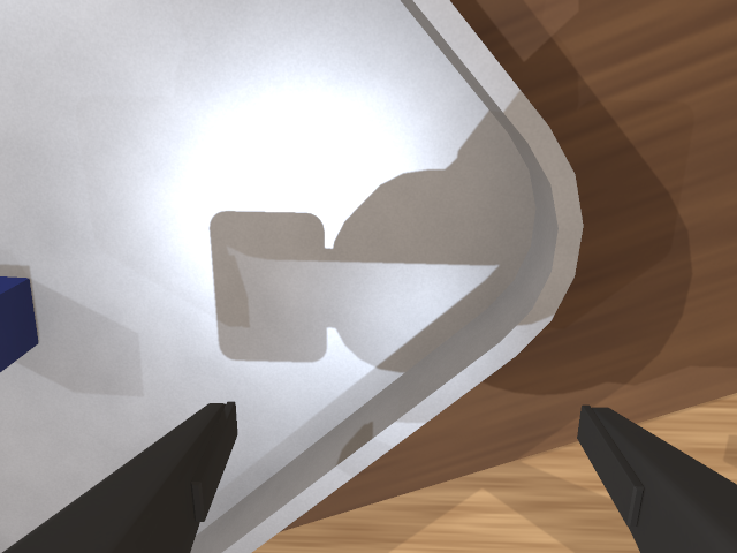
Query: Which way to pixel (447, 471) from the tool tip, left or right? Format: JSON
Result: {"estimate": "right"}
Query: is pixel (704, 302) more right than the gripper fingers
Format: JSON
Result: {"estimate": true}
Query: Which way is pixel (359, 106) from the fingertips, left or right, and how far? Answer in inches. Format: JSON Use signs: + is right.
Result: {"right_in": -0.5}
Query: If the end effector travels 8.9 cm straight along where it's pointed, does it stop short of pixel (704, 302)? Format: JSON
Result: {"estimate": false}
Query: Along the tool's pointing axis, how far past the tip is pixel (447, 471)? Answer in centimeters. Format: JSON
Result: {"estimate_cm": 3.9}
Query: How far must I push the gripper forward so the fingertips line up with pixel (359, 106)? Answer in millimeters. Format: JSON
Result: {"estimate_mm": 36}
